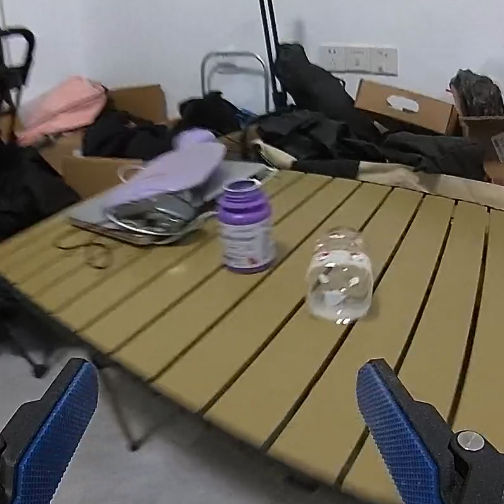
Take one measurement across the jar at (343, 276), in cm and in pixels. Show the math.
Actual size ≈ 6.3 cm
Edge pixels: (306, 275), (374, 277)
Size in the image = √((374 - 306)² + (277 - 275)²) = 68 px
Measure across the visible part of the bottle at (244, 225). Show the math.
Actual size ≈ 5.9 cm
Edge pixels: (219, 229), (272, 222)
Size in the image = √((272 - 219)² + (229 - 222)²) = 53 px
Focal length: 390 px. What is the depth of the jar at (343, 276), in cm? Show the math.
Distance from the camera = focal length × actual size / size in the image = 390 × 6.3 / 68 = 36.1 cm
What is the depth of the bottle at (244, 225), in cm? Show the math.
Distance from the camera = focal length × actual size / size in the image = 390 × 5.9 / 53 = 43.4 cm
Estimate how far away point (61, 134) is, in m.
1.434
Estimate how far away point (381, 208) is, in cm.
57.7
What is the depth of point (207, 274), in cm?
46.5
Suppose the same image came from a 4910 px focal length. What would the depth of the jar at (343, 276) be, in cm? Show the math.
Distance from the camera = focal length × actual size / size in the image = 4910 × 6.3 / 68 = 454.9 cm
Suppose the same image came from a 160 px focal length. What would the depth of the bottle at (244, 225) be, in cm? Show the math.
Distance from the camera = focal length × actual size / size in the image = 160 × 5.9 / 53 = 17.8 cm
